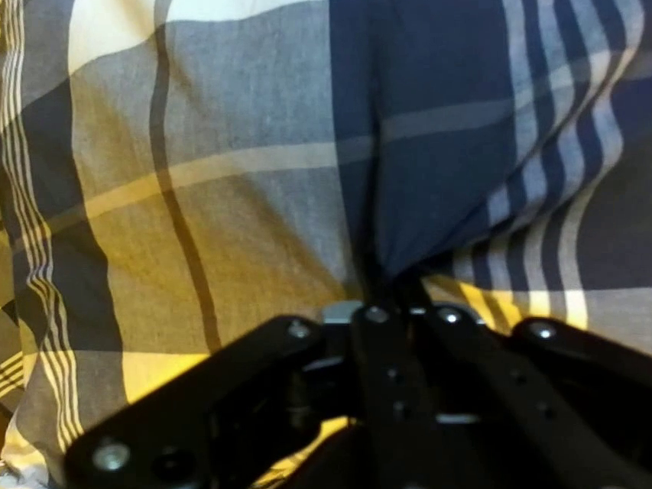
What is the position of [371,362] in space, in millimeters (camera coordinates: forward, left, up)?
(104, -8, -22)

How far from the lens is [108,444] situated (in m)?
0.085

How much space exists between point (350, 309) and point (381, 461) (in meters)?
0.066

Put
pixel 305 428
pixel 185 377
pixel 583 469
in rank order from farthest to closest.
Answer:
pixel 305 428 → pixel 185 377 → pixel 583 469

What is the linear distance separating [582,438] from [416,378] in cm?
2.6

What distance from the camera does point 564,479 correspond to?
76 millimetres

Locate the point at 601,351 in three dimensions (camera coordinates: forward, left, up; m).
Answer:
(0.118, -0.054, -0.021)

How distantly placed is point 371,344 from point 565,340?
0.041 metres

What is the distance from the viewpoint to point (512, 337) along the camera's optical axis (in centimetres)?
12.9

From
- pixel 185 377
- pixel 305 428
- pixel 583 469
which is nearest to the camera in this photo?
pixel 583 469

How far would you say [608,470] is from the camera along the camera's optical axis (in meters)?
0.078

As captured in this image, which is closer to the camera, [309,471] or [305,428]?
[309,471]

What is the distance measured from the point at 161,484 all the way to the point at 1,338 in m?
0.745

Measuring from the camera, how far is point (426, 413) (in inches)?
3.58

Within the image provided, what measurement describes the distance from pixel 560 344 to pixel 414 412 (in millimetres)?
45

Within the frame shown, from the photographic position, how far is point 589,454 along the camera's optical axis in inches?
3.17

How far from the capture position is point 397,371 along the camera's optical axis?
4.00 inches

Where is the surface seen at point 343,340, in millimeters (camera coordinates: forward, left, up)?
(127, -4, -22)

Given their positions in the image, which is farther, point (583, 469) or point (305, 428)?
point (305, 428)

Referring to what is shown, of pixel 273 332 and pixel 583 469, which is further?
pixel 273 332

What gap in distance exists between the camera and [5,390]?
0.746 metres

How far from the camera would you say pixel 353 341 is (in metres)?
0.117

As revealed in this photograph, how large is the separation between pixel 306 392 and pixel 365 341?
0.019 meters
